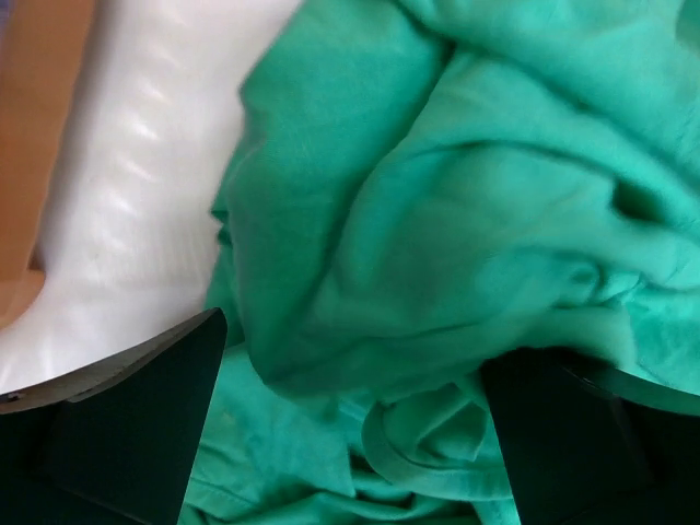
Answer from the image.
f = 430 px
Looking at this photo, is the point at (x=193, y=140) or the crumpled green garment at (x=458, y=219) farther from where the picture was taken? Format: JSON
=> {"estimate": "point at (x=193, y=140)"}
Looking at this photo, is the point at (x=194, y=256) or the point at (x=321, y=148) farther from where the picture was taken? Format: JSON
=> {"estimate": "point at (x=194, y=256)"}
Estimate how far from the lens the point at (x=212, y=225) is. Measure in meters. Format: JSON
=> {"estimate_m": 0.188}
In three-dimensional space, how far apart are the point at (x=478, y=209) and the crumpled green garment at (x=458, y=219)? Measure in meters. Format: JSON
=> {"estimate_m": 0.005}
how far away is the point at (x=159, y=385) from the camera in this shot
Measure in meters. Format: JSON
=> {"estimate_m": 0.102}
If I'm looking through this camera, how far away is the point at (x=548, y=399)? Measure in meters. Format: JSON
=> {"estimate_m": 0.095}
